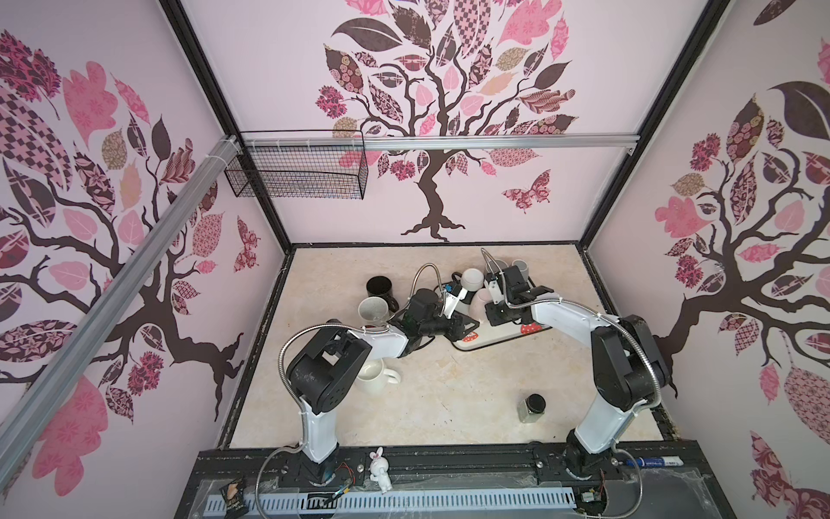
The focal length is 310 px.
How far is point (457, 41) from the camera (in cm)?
75.9
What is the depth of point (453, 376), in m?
0.904
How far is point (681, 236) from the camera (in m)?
0.823
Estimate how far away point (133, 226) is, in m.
0.604
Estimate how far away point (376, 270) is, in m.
1.141
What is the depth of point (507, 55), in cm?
78.6
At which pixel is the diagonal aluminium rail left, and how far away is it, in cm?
(228, 149), 84.5 cm
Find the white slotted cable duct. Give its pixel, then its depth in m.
(557, 498), 0.721 m
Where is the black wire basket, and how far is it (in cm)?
(282, 164), 96.2 cm
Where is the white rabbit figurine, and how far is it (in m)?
(379, 463), 0.736 m
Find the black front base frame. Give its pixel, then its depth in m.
(640, 479), 0.730 m
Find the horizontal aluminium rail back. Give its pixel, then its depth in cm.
(424, 142), 94.5 cm
